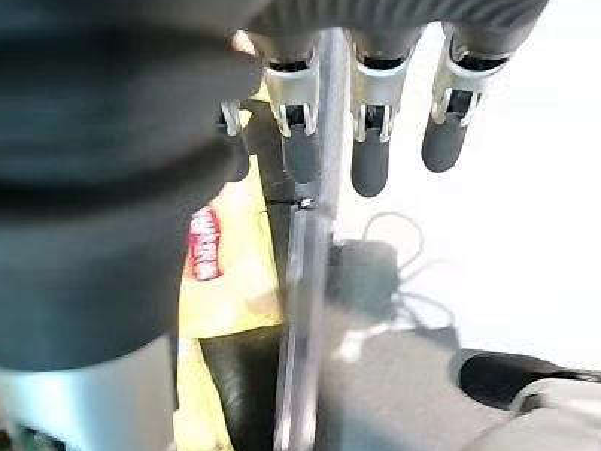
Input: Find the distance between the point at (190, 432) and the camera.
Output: That's 37.9 cm.
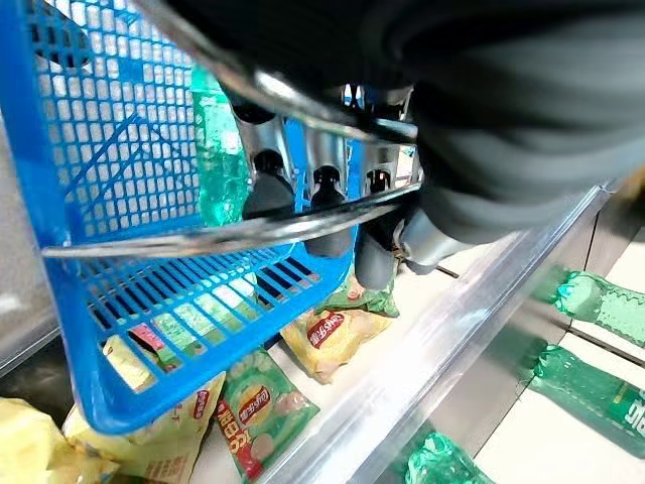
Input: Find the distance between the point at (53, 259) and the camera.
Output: That's 15.1 cm.
